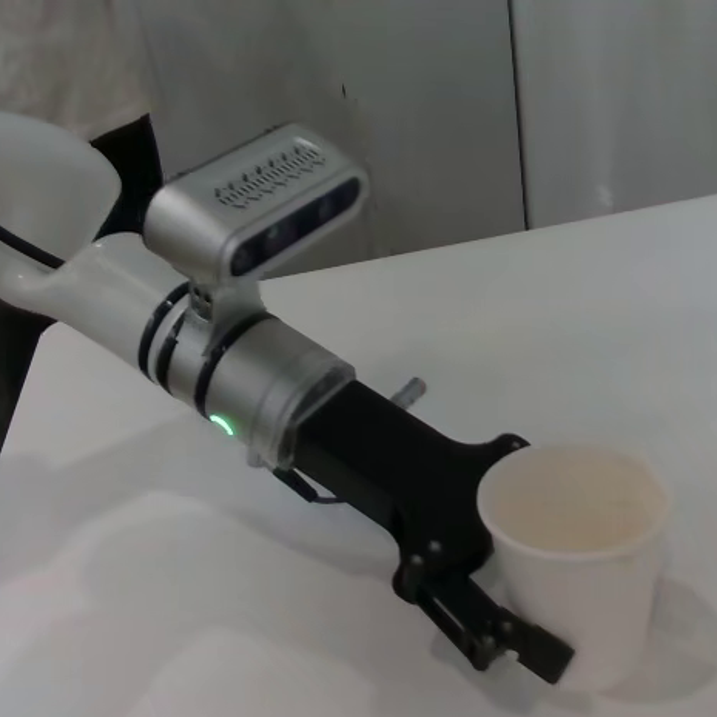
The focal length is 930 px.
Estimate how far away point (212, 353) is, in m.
0.404
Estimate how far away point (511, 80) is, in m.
1.955
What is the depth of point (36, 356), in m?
0.691
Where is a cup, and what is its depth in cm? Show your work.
Location: (575, 517)
Edge pixels: (554, 448), (631, 667)
Size in pixels = sqrt((631 - 554)**2 + (667 - 448)**2) = 232 px
Actual size ~ 9.7 cm
Distance = focal length * actual size / size in pixels = 930 * 9.7 / 232 = 38.9 cm
